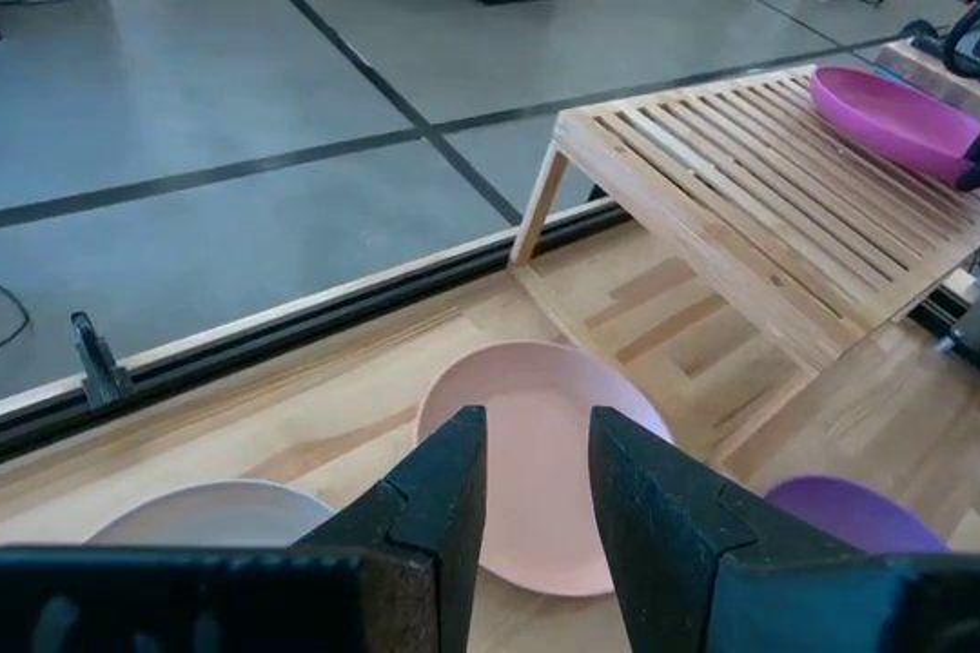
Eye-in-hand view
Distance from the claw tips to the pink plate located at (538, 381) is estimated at 37.7 cm.
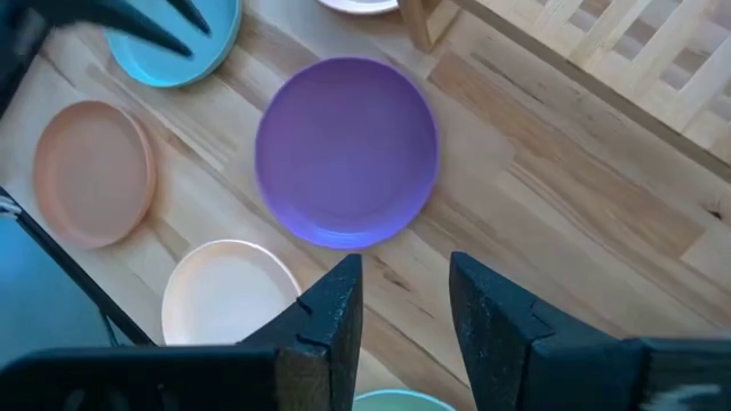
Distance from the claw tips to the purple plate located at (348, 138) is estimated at 30.9 cm.
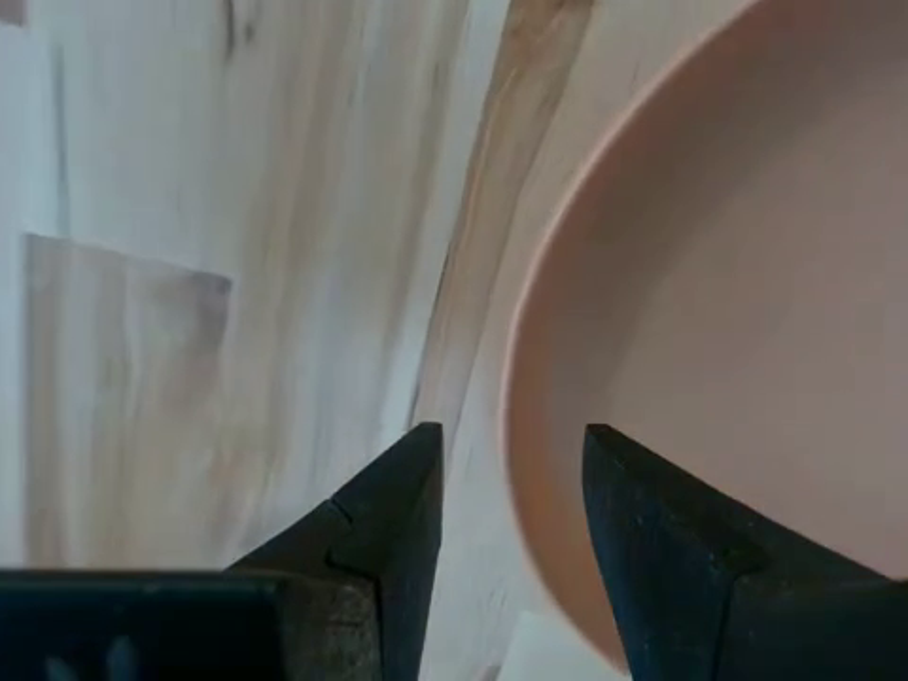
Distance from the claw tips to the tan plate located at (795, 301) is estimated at 8.5 cm.
